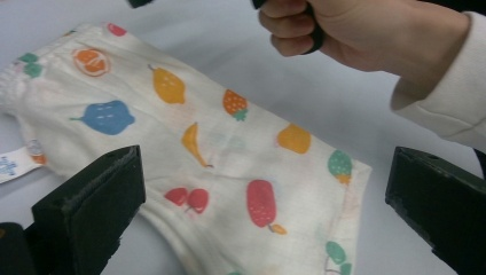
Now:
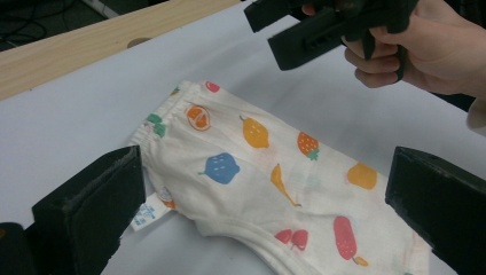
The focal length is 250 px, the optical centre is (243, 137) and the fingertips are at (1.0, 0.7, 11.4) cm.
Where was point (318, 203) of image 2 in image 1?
[235, 165]
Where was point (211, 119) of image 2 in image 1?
[112, 66]
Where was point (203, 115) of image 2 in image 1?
[101, 60]
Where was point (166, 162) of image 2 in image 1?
[30, 106]
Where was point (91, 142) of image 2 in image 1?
out of view
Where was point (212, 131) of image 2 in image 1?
[110, 78]
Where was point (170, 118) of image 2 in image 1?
[49, 58]
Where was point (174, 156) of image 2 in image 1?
[48, 101]
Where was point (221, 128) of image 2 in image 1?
[125, 78]
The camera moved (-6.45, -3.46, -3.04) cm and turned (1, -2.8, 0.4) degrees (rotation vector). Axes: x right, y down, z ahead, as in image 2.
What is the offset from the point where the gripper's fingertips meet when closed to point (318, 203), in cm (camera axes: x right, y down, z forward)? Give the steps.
In image 1: (235, 165)
Lens distortion: small
With the camera's turn undone = (235, 165) rotated by (-1, 2.8, -0.4) degrees = (247, 169)
Disparity in x = 247 − 318 = -71 px
Pixels from centre = 247 − 243 = 4 px
Depth = (focal length × move right − pixels from centre × move ahead) / disparity = (250 × (-6.45) − 4 × (-3.04)) / (-71) = (-1612.5 − (-12.16)) / (-71) = -1600.34 / (-71) = 22.5 cm
Right of the camera = (x − centre x) × depth / focal length = (318 − 243) × 22.5 / 250 = 6.8 cm
Down from the camera = (y − centre y) × depth / focal length = (203 − 137) × 22.5 / 250 = 5.9 cm
Offset = (right, down, depth) − fingertips = (6.8, 5.9, 22.5) − (1.0, 0.7, 11.4) = (5.8, 5.2, 11.1) cm
Would closing now pinch that exact spot? no
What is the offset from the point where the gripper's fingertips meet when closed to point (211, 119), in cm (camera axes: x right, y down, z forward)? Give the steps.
In image 1: (112, 66)
Lens distortion: small
With the camera's turn undone = (112, 66) rotated by (-1, 2.8, -0.4) degrees = (127, 73)
Disparity in x = 127 − 211 = -84 px
Pixels from centre = 127 − 243 = -116 px
Depth = (focal length × move right − pixels from centre × move ahead) / disparity = (250 × (-6.45) − (-116) × (-3.04)) / (-84) = (-1612.5 − 352.64) / (-84) = -1965.14 / (-84) = 23.4 cm
Right of the camera = (x − centre x) × depth / focal length = (211 − 243) × 23.4 / 250 = -3.0 cm
Down from the camera = (y − centre y) × depth / focal length = (119 − 137) × 23.4 / 250 = -1.7 cm
Offset = (right, down, depth) − fingertips = (-3.0, -1.7, 23.4) − (1.0, 0.7, 11.4) = (-4.0, -2.4, 12.0) cm
Would closing now pinch that exact spot? no
